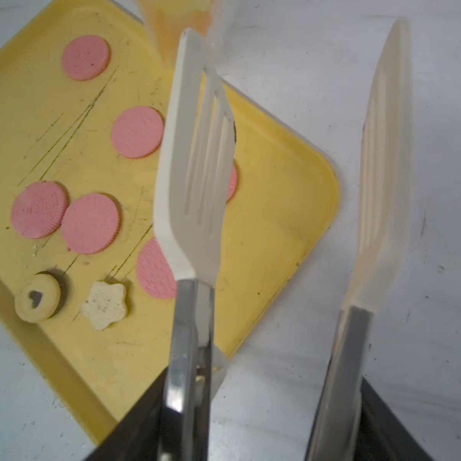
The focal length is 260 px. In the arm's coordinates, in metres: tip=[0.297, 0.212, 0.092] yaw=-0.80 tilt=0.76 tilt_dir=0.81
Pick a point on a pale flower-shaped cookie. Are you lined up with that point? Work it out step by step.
Pale flower-shaped cookie: at (104, 306)
Spot straight below the gripper: (264, 350)
Offset right in the image ≈ -0.107 m
Offset up in the image ≈ 0.025 m
Image right, in the arm's axes = (cos(yaw), sin(yaw)) = (cos(-0.80), sin(-0.80)) = (0.697, -0.717)
Image up, in the arm's axes = (-sin(yaw), cos(yaw)) = (0.717, 0.697)
Move = offset right · image right + offset up · image up = -0.107 · (0.697, -0.717) + 0.025 · (0.717, 0.697) = (-0.057, 0.094) m
Goal = tip + move = (0.297, 0.212) + (-0.057, 0.094) = (0.240, 0.306) m
Length of the move = √((-0.057)² + 0.094²) = 0.110 m
Lined up (within 0.02 m)? 0.110 ≥ 0.02, so no
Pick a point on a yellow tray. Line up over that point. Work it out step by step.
Yellow tray: at (20, 128)
Spot straight below the gripper: (264, 350)
Offset right in the image ≈ -0.207 m
Offset up in the image ≈ 0.158 m
Image right, in the arm's axes = (cos(yaw), sin(yaw)) = (cos(-0.80), sin(-0.80)) = (0.697, -0.717)
Image up, in the arm's axes = (-sin(yaw), cos(yaw)) = (0.717, 0.697)
Move = offset right · image right + offset up · image up = -0.207 · (0.697, -0.717) + 0.158 · (0.717, 0.697) = (-0.031, 0.259) m
Goal = tip + move = (0.297, 0.212) + (-0.031, 0.259) = (0.266, 0.471) m
Length of the move = √((-0.031)² + 0.259²) = 0.261 m
Lined up before moving (within 0.02 m)? 0.261 ≥ 0.02, so no
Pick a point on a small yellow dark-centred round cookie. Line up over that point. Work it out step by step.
Small yellow dark-centred round cookie: at (37, 300)
Spot straight below the gripper: (264, 350)
Offset right in the image ≈ -0.155 m
Offset up in the image ≈ 0.027 m
Image right, in the arm's axes = (cos(yaw), sin(yaw)) = (cos(-0.80), sin(-0.80)) = (0.697, -0.717)
Image up, in the arm's axes = (-sin(yaw), cos(yaw)) = (0.717, 0.697)
Move = offset right · image right + offset up · image up = -0.155 · (0.697, -0.717) + 0.027 · (0.717, 0.697) = (-0.089, 0.130) m
Goal = tip + move = (0.297, 0.212) + (-0.089, 0.130) = (0.208, 0.342) m
Length of the move = √((-0.089)² + 0.130²) = 0.158 m
Lined up before moving (within 0.02 m)? 0.158 ≥ 0.02, so no
